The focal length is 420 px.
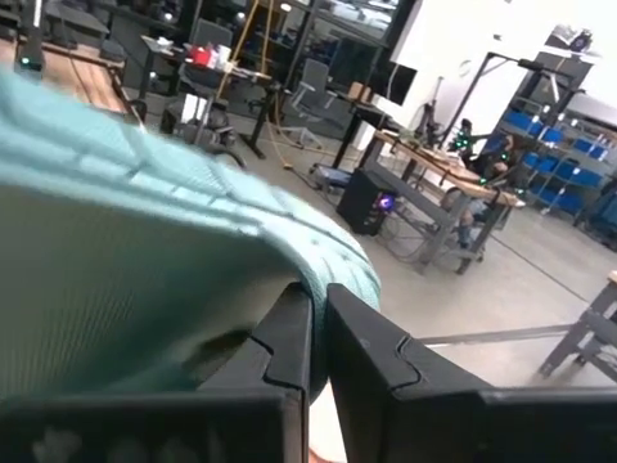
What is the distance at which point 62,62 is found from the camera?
1.876 metres

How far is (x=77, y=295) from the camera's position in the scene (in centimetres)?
9.5

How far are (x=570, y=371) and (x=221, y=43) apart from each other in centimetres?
431.3

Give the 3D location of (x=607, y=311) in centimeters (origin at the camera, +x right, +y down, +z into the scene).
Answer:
(197.9, 53.3, 288.4)

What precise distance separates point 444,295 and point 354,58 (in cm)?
318.3

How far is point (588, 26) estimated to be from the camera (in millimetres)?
5034

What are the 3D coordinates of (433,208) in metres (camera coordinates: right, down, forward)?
(1.040, -0.189, 3.568)

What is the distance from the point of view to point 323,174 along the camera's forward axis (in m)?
4.695

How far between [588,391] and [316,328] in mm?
64

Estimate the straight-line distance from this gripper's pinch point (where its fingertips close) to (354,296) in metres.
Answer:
0.015

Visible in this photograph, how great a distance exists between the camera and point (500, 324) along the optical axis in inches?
133.45

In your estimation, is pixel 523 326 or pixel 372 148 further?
pixel 372 148

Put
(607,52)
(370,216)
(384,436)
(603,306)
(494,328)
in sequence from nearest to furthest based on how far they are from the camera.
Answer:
(384,436) < (603,306) < (494,328) < (370,216) < (607,52)

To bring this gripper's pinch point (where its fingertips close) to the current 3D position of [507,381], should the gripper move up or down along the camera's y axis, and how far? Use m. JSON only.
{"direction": "down", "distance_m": 0.938}

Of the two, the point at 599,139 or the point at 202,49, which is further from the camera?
the point at 599,139

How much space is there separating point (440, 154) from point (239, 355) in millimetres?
4064

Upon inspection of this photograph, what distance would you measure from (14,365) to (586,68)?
6313 millimetres

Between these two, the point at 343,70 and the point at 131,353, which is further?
the point at 343,70

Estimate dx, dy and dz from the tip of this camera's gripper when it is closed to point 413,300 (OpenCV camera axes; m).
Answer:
(0.774, 0.495, 3.084)

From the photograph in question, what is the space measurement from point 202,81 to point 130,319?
4516 millimetres

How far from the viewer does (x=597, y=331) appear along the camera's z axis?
2775 mm

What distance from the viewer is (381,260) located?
358.2cm

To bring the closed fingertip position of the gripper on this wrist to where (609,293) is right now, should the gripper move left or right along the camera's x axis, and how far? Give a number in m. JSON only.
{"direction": "right", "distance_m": 1.898}

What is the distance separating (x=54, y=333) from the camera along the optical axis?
0.318 feet

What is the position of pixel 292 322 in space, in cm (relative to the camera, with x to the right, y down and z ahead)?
(-0.3, 1.8, 8.2)

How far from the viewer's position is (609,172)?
17.232 ft

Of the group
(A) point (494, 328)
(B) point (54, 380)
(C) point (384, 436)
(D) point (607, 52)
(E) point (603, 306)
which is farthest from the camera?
(D) point (607, 52)
